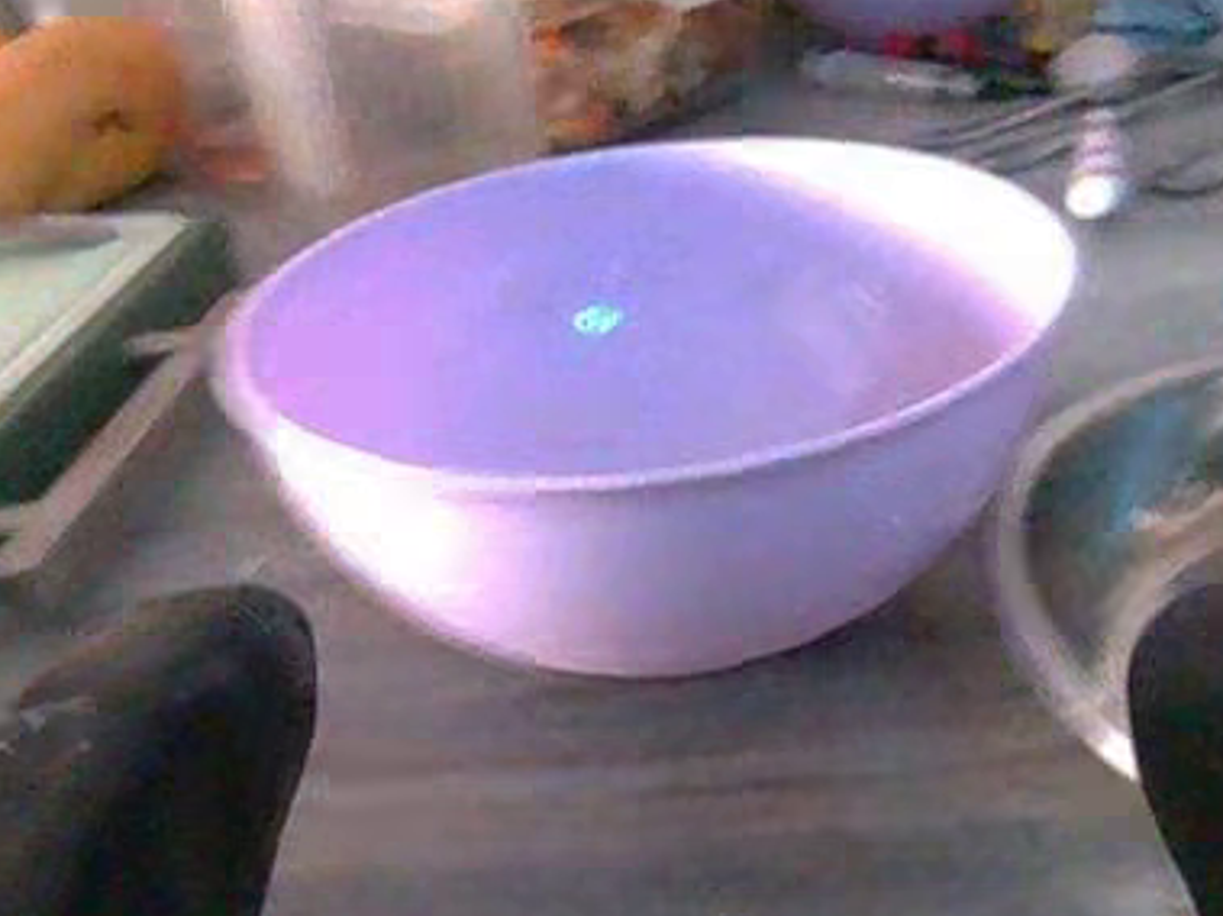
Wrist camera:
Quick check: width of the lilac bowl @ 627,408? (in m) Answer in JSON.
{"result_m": 0.114}
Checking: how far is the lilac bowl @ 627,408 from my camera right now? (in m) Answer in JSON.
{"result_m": 0.265}
